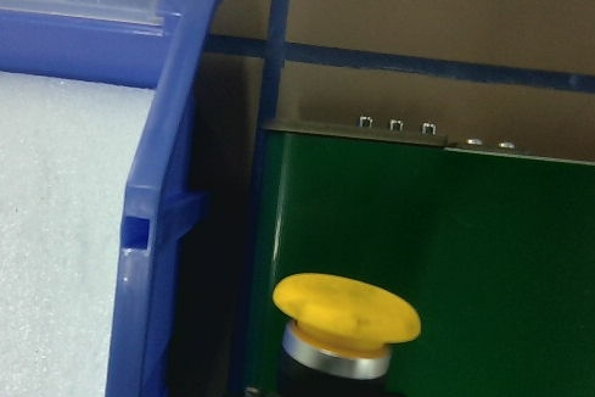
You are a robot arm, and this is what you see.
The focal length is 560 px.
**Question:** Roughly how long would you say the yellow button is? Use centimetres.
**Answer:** 3.7 centimeters

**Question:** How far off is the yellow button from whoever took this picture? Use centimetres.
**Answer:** 14.0 centimeters

